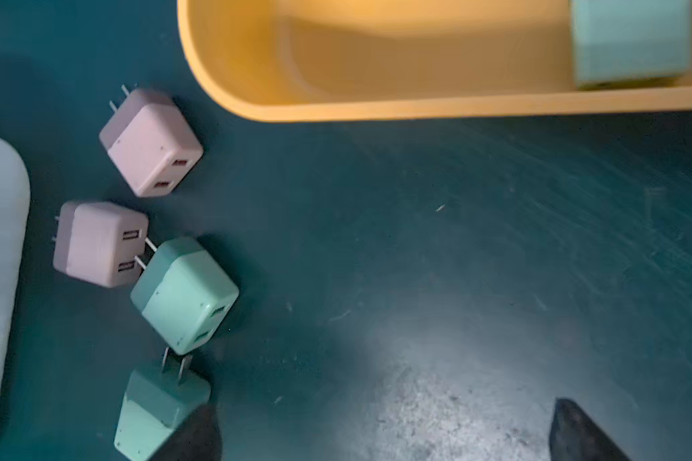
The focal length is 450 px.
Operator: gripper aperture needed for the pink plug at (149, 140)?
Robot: roughly 4.6 centimetres
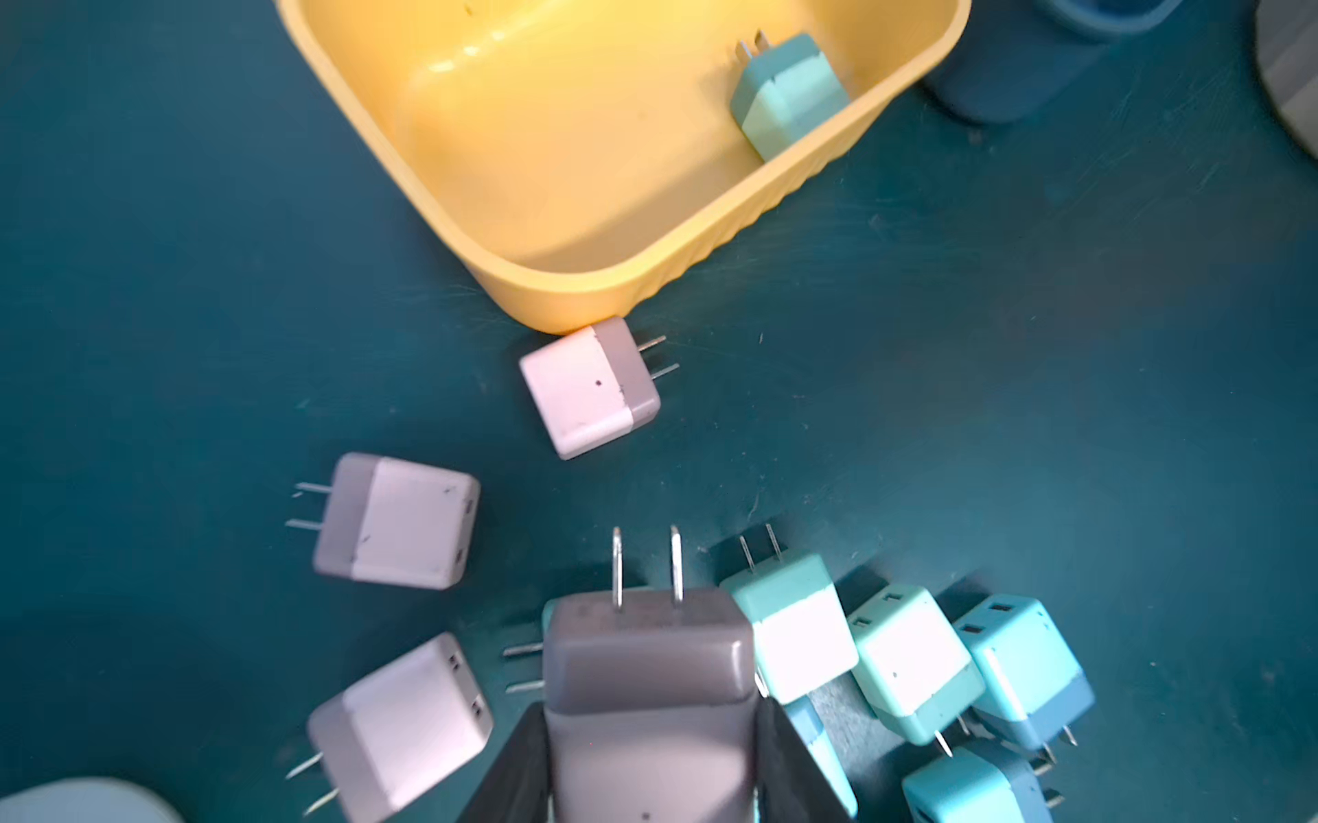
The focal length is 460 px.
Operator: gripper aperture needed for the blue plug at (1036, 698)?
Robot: roughly 4.5 centimetres
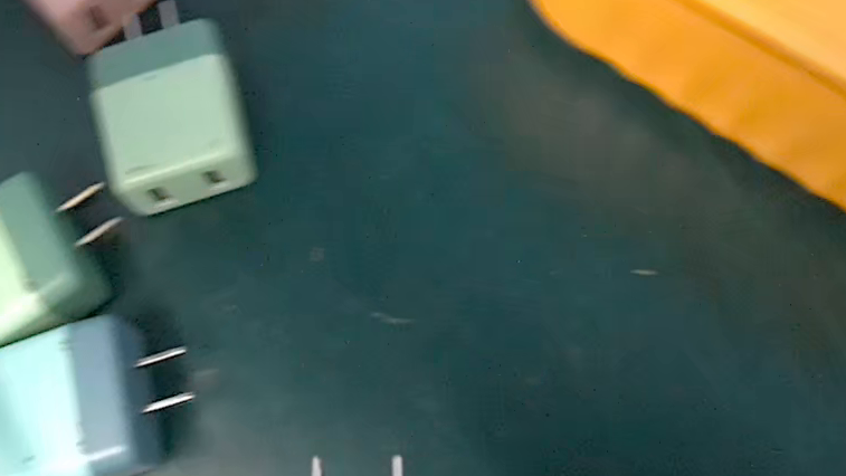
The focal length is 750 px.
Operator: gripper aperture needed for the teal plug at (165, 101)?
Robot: roughly 4.4 centimetres
